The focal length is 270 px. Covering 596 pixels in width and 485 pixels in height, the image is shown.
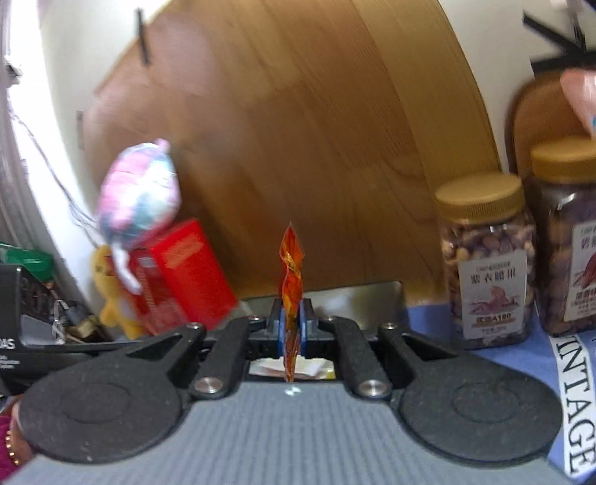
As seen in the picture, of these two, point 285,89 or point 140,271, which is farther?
point 140,271

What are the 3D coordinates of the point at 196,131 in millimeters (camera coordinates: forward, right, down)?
(374, -139, -160)

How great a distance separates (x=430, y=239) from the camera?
1.004 ft

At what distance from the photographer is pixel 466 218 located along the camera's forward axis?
0.649 feet

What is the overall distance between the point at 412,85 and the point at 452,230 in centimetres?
15.1

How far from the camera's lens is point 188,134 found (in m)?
0.384

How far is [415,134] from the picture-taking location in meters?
0.257

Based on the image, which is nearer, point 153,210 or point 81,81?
point 153,210

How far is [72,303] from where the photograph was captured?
23.98 inches

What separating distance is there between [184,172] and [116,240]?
15.9cm

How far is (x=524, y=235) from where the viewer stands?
0.550 ft

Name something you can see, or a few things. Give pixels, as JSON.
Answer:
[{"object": "orange-red snack packet", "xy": [291, 284]}]

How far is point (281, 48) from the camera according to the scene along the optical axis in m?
0.261

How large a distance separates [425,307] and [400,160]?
0.607 ft

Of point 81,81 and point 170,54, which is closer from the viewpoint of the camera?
point 170,54

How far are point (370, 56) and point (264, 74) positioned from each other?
0.126 metres

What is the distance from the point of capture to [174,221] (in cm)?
44.7

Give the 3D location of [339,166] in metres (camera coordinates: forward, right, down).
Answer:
(0.312, 0.058, -0.085)
